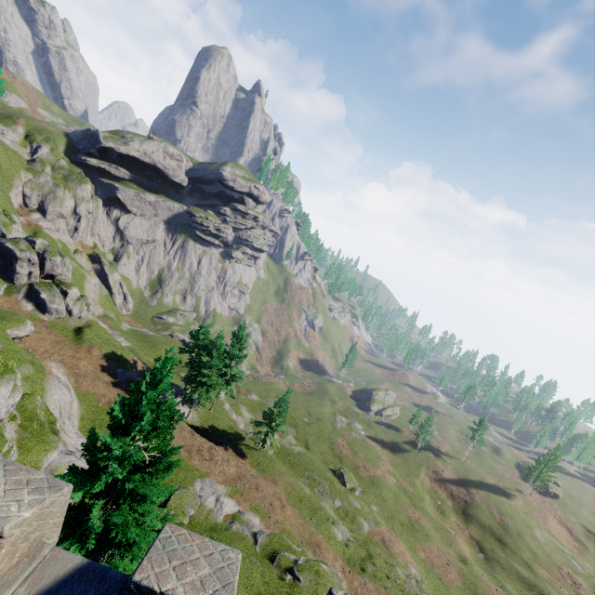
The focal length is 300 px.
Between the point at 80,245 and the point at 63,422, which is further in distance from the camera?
the point at 80,245

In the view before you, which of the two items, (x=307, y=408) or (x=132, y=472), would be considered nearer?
(x=132, y=472)

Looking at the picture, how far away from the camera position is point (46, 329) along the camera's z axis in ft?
120

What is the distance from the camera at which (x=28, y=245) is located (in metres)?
38.4

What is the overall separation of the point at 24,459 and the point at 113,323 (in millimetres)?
43775

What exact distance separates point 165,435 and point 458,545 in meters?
56.9

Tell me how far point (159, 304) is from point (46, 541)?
73621 millimetres

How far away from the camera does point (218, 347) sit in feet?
125

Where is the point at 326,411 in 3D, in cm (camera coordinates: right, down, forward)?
(700, 2723, 7112)

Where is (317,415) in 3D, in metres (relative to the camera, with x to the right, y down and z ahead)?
(4.51, 26.54, 67.12)

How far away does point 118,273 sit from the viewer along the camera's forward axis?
63.5 meters

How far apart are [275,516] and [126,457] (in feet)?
89.8

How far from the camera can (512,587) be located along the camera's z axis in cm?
4462

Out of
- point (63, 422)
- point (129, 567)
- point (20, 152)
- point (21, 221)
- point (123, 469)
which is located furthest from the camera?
point (20, 152)

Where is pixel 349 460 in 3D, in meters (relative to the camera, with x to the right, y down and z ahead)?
(9.72, 30.75, 56.06)

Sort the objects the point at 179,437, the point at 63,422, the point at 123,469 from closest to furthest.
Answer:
the point at 123,469 → the point at 63,422 → the point at 179,437

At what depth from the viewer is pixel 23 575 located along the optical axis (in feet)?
13.3

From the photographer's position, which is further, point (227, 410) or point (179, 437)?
point (227, 410)

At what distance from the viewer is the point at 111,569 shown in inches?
176

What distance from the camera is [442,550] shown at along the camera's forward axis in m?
44.2

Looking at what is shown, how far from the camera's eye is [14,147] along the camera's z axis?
5762 centimetres

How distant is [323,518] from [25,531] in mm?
39822

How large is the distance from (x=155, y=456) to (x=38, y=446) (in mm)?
11861
